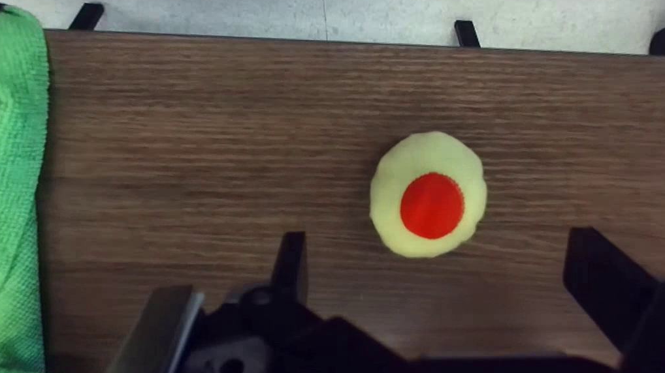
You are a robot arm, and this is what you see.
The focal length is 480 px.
Work out how far the point at (311, 194) is from the camera's viewpoint. Use a full sentence. Answer: In camera coordinates, the point at (311, 194) has a depth of 23.9 cm.
Could you estimate how far the point at (478, 199) is from the camera? Use a full sentence. Answer: Along the camera's viewing axis, the point at (478, 199) is 21.3 cm out.
Give me the range from the camera to the point at (316, 363). Use a full sentence. Answer: Along the camera's viewing axis, the point at (316, 363) is 8.4 cm out.
What's the 3D distance the point at (66, 224) to the point at (478, 199)? Use a full sentence. Answer: Measured point to point, the point at (66, 224) and the point at (478, 199) are 20.0 cm apart.
Check which of the point at (609, 148) and the point at (204, 349) is farther from the camera. Use a full sentence. Answer: In terms of distance to the camera, between the point at (609, 148) and the point at (204, 349) the larger belongs to the point at (609, 148).
